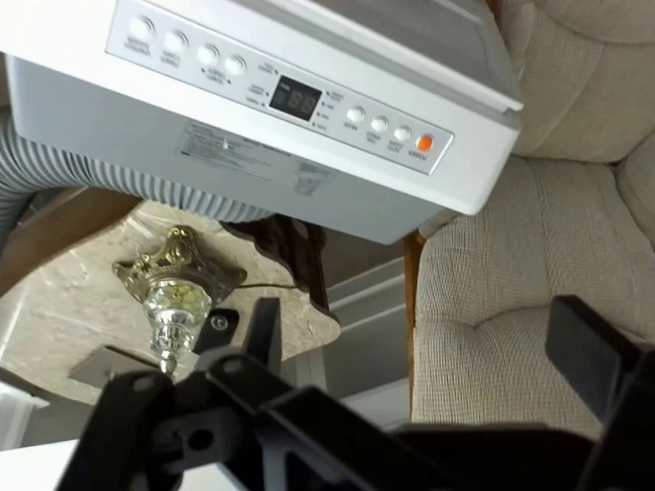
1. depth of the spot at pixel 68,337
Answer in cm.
The depth is 104.1 cm.
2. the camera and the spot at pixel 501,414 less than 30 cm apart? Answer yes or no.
no
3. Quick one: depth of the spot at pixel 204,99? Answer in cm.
Somewhere near 42.1 cm.
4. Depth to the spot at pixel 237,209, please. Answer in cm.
It's about 75.1 cm away.
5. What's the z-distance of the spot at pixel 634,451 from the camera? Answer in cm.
I'd estimate 7.9 cm.
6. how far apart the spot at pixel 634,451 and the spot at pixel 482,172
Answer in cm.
Just about 46.0 cm.
